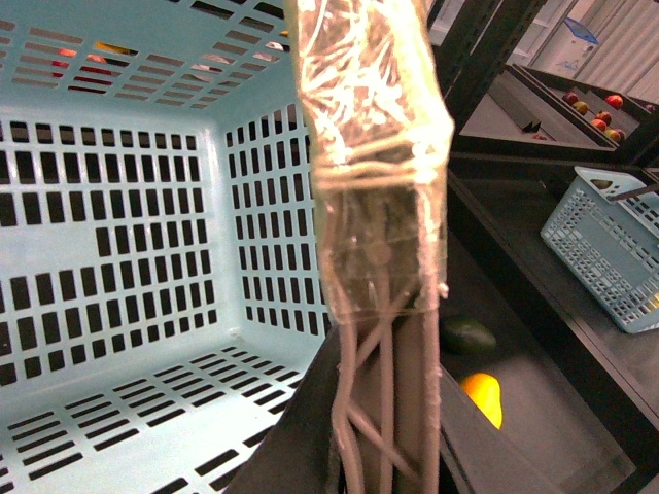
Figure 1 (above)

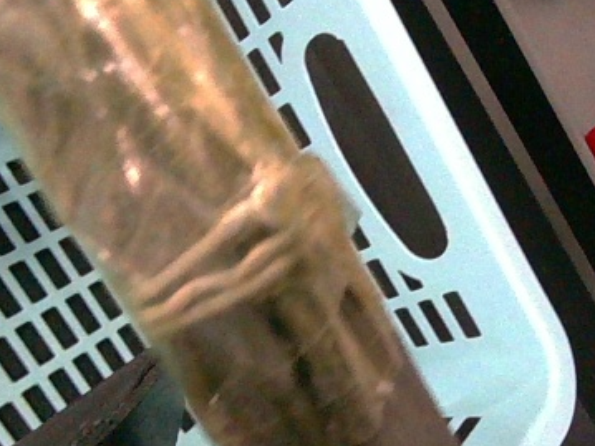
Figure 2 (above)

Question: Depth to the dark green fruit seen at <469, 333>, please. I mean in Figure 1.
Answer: 67.7 cm

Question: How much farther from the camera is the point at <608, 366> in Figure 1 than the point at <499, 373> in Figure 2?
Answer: 41.3 cm

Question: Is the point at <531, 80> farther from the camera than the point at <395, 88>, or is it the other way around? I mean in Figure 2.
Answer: the point at <531, 80>

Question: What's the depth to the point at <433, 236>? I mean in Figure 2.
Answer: 29.4 cm

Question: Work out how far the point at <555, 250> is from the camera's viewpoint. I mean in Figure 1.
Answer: 112.6 cm

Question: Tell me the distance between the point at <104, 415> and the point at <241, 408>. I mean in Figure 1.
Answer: 8.9 cm

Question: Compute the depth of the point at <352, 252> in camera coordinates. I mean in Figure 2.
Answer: 6.1 cm

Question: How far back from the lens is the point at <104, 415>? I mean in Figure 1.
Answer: 26.8 cm

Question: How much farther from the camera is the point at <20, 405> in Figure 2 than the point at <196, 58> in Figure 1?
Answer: 7.1 cm

